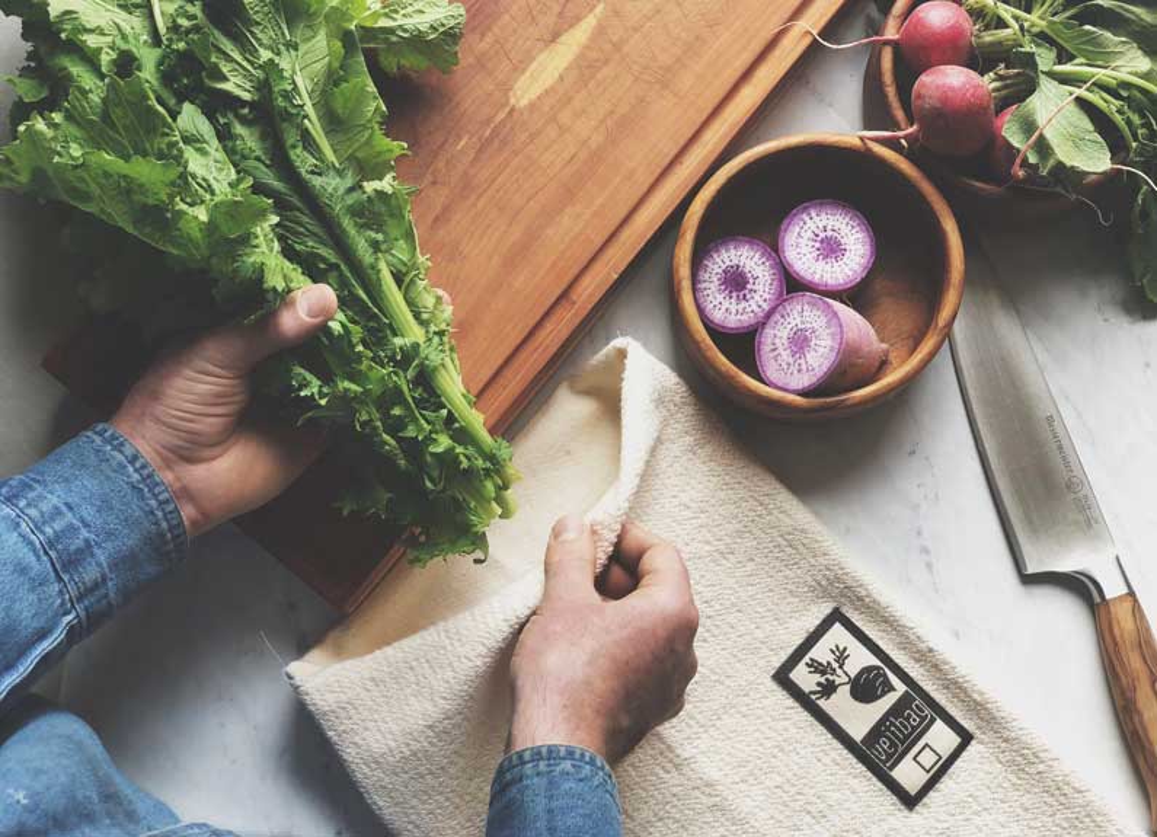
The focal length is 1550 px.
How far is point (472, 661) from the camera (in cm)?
82.6
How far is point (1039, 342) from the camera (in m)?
0.897
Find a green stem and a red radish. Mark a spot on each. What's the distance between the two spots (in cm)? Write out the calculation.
Green stem: at (390, 297), depth ≈ 74.9 cm
Red radish: at (948, 112), depth ≈ 81.3 cm
Gap across the image ≈ 30.3 cm
Depth gap = 81.3 - 74.9 = 6.4 cm
Distance = √(gap across the image² + depth gap²) = √(30.3² + 6.4²) = 31.0 cm
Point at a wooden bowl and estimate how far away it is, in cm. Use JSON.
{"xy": [881, 297], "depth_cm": 86.7}
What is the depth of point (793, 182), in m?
0.873
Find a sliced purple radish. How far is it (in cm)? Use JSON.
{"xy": [817, 347], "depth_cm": 81.9}
